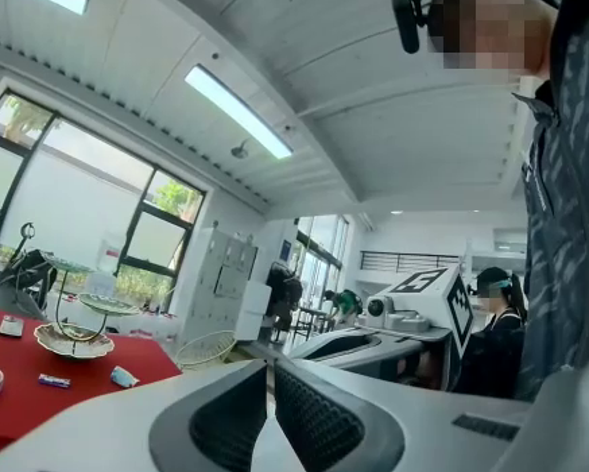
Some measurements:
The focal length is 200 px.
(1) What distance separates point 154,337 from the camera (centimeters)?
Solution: Its depth is about 212.9 centimeters.
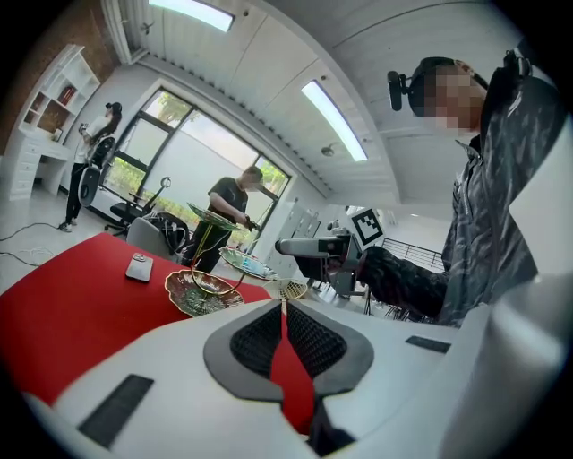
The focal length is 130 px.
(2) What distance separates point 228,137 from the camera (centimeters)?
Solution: Its depth is about 237.0 centimeters.
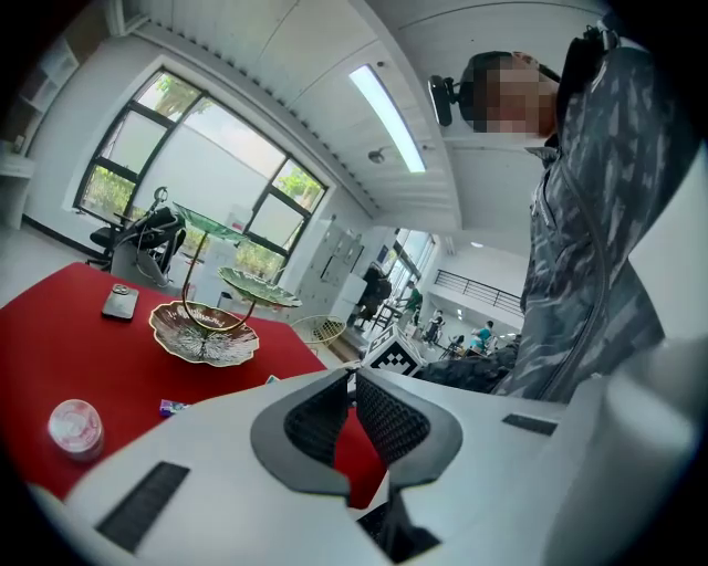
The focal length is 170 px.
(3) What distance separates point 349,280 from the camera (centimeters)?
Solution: Its depth is about 313.6 centimeters.
